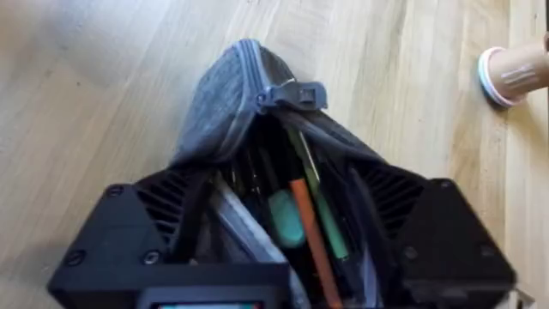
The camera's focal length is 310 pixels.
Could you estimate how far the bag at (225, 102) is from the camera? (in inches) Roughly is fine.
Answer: 8
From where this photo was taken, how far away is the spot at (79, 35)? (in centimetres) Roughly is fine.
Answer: 23
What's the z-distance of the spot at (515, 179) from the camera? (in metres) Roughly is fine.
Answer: 0.38
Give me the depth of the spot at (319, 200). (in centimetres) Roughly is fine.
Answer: 20
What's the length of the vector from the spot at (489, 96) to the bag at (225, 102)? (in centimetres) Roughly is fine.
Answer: 37
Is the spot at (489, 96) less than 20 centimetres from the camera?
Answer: Nope.
